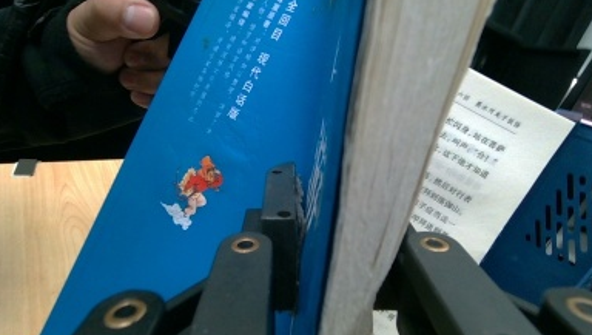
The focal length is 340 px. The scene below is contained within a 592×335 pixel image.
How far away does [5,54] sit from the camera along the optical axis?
0.702 ft

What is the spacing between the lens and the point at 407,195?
0.064m

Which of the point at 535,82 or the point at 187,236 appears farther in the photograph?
the point at 535,82

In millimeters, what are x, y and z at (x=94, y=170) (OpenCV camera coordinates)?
(-299, 5, 491)

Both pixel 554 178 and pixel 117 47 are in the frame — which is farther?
pixel 554 178

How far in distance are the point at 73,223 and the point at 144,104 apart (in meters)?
0.244

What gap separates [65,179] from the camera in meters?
0.453

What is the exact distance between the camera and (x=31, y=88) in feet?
0.722

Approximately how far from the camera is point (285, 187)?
9.6cm

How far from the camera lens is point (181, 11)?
19.2 centimetres

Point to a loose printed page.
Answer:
[478, 159]

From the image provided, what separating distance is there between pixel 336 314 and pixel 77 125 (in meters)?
0.246

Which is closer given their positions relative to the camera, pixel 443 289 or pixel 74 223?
pixel 443 289

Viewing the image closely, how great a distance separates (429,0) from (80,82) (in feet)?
0.755

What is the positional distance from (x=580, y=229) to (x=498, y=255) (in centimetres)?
7.9

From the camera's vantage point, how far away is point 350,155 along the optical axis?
0.193ft

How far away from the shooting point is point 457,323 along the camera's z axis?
5.1 cm

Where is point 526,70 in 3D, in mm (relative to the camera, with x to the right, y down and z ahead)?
(1287, -543, 1871)
